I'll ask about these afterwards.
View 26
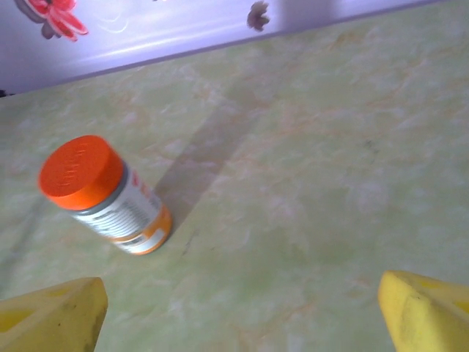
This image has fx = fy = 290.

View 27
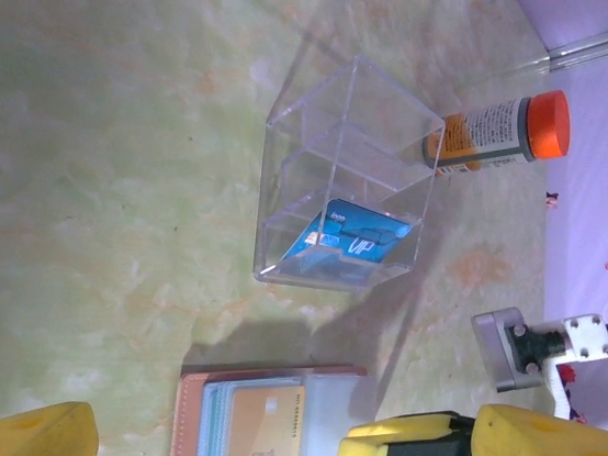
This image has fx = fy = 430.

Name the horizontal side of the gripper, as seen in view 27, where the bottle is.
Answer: right
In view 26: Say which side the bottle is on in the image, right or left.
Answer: left
